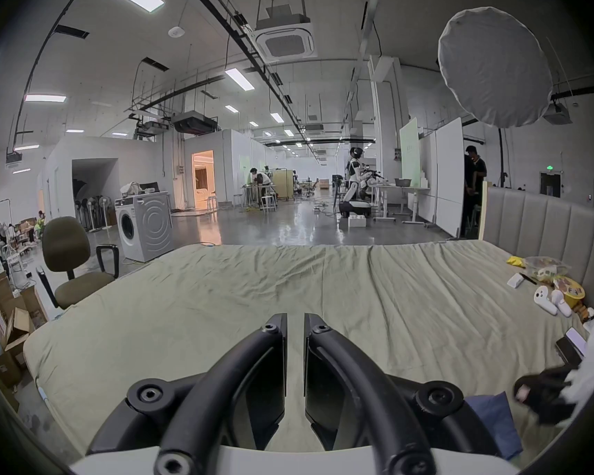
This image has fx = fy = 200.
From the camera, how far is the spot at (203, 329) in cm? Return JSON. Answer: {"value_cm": 43.9}
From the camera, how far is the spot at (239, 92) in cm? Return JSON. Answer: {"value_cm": 557.4}
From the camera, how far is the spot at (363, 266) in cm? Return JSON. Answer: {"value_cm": 78.0}
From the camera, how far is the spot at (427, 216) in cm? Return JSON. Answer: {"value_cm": 336.7}
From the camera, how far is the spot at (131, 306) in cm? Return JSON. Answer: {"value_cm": 48.8}
